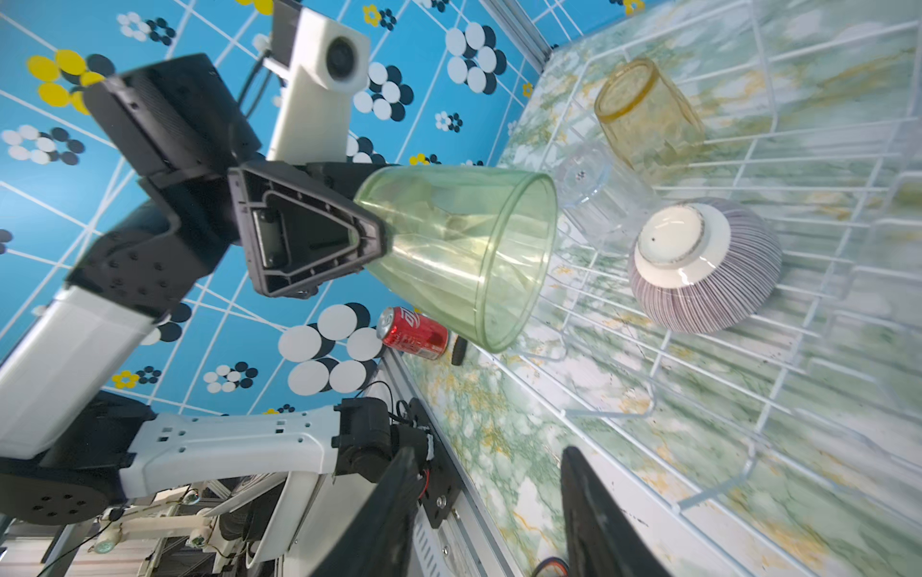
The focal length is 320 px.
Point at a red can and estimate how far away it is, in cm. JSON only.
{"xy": [411, 333], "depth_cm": 53.2}
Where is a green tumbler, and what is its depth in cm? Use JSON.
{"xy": [472, 221], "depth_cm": 13.0}
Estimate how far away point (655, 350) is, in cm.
30.8
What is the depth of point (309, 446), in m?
0.393
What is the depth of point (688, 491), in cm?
25.2
